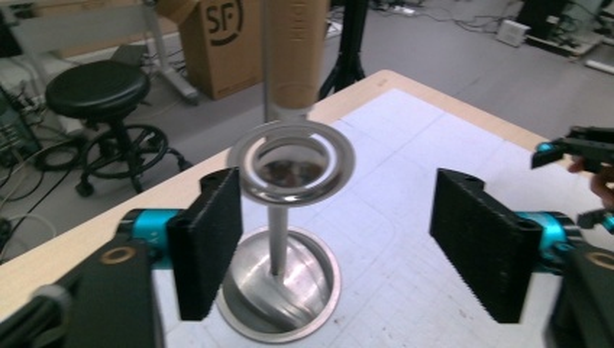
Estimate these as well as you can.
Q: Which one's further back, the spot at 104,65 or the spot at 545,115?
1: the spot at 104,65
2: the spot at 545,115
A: 2
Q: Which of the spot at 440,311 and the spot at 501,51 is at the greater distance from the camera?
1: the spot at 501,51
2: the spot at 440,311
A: 1
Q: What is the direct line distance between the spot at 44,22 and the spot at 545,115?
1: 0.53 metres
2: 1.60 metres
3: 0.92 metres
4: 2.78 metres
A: 4
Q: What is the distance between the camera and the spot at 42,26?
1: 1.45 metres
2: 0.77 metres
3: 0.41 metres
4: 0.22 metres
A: 1
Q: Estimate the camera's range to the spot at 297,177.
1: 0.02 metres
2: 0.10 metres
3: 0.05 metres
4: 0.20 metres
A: 4
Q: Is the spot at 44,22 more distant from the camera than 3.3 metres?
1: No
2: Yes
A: 1
